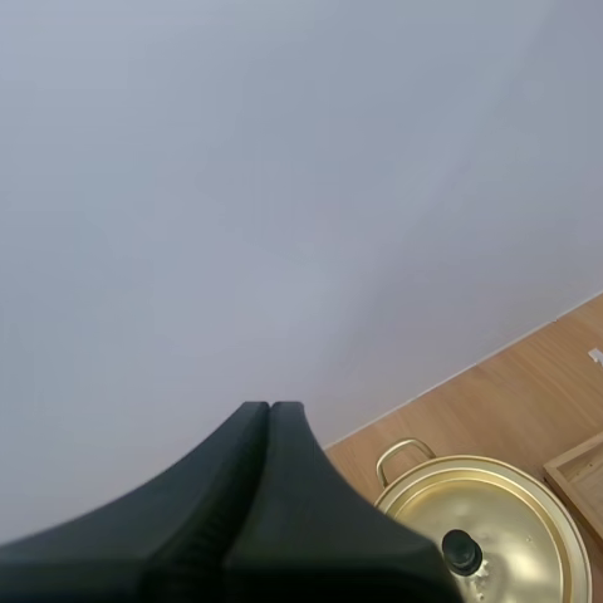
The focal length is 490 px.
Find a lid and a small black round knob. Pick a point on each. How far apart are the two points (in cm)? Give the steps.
Lid: at (509, 540), depth ≈ 36.4 cm
Small black round knob: at (461, 552), depth ≈ 34.5 cm
Gap across the image ≈ 4.1 cm
Depth gap = 36.4 − 34.5 = 1.9 cm
Distance = √(gap across the image² + depth gap²) = √(4.1² + 1.9²) = 4.5 cm
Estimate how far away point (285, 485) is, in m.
0.075
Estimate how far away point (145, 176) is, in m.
0.333
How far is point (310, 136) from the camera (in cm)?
35.7
